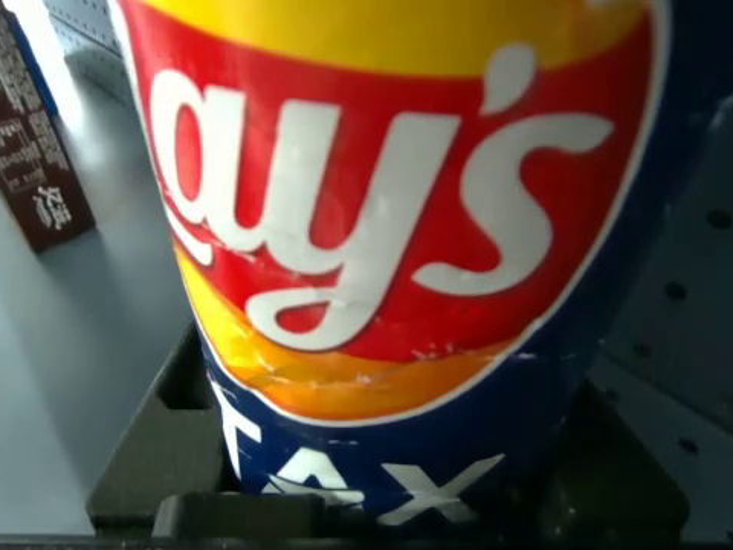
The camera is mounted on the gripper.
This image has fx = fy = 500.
Guess how far the surface at (626, 335) is from the lens. Reply in plain English.
Answer:
That's 20 cm.
The surface at (35, 318) vs the surface at (723, 443), which is nearer the lens? Reply in plain English.
Answer:
The surface at (723, 443) is nearer the lens.
how far between the surface at (2, 391) and the surface at (19, 297)
Reply in plain English.
Answer:
I get 7 cm.
How far away from the viewer does the surface at (93, 410) sit? Reply in plain English.
Answer:
I'd say 23 cm.
distance from camera to the surface at (706, 394)? Reply in plain English.
Answer:
I'd estimate 19 cm.
